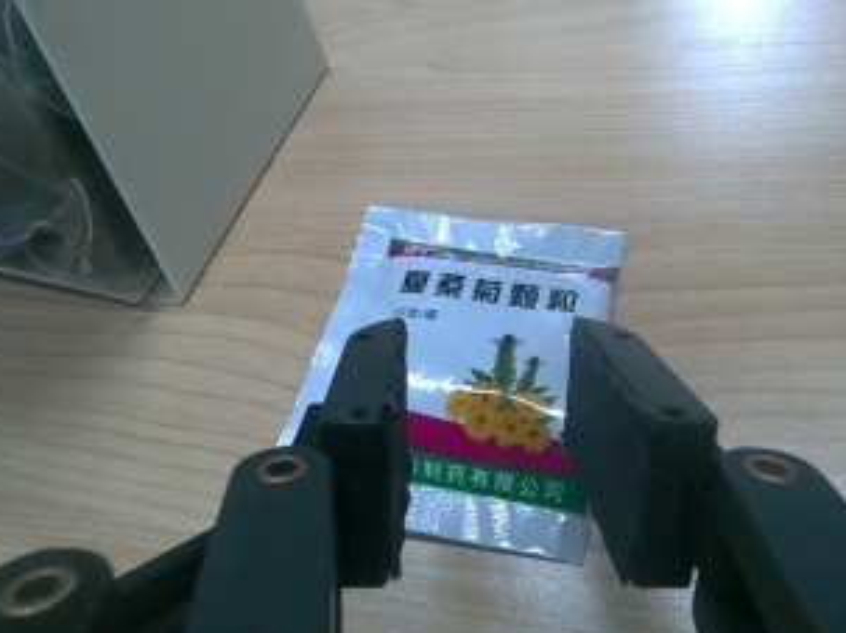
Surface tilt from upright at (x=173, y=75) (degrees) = 1
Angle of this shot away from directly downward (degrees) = 40
